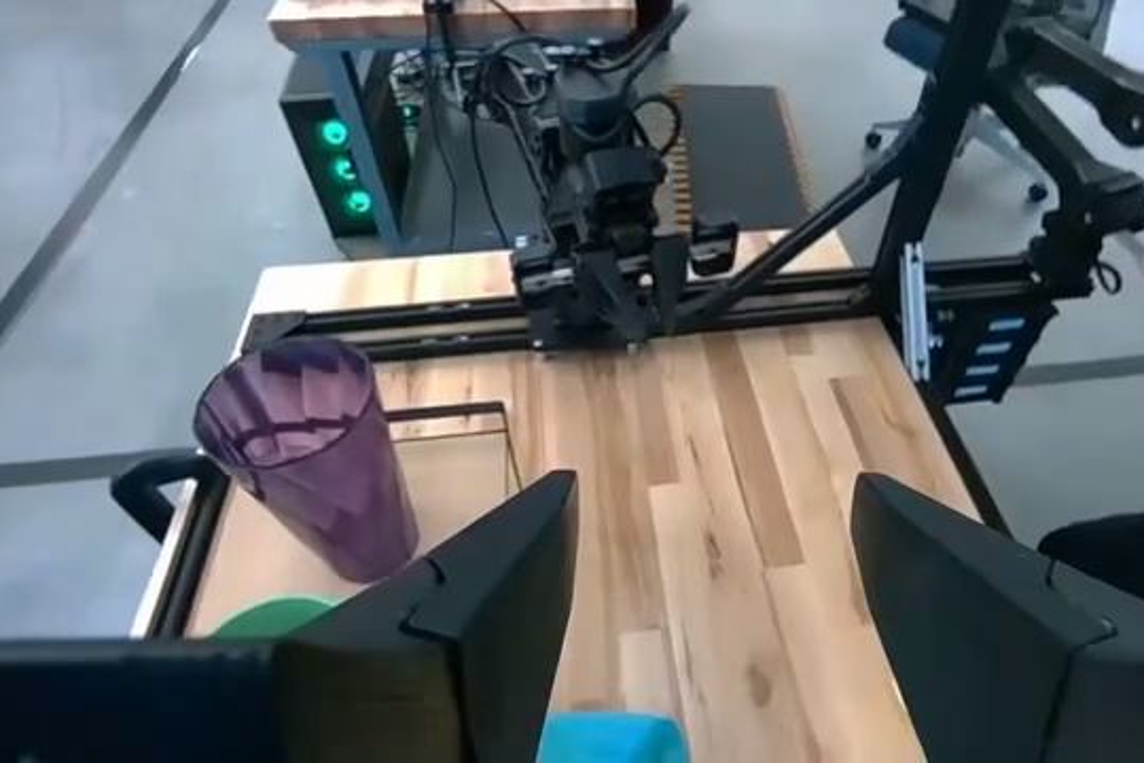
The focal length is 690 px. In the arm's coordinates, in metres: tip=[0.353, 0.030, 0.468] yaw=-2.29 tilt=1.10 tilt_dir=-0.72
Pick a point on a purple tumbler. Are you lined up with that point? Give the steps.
Purple tumbler: pixel (291, 424)
Where the gripper would land if lowered straight down: below the picture
Offset right in the picture ≈ -0.225 m
Offset up in the picture ≈ 0.190 m
Picture right, in the arm's axes = (cos(yaw), sin(yaw)) = (cos(-2.29), sin(-2.29)) = (-0.659, -0.752)
Picture up, in the arm's axes = (-sin(yaw), cos(yaw)) = (0.752, -0.659)
Move = offset right × picture right + offset up × picture up = -0.225 × (-0.659, -0.752) + 0.190 × (0.752, -0.659) = (0.291, 0.044) m
New position = tip + move = (0.353, 0.030) + (0.291, 0.044) = (0.644, 0.074) m
Length of the move = √(0.291² + 0.044²) = 0.294 m
Lined up (within 0.02 m)? 0.294 ≥ 0.02, so no
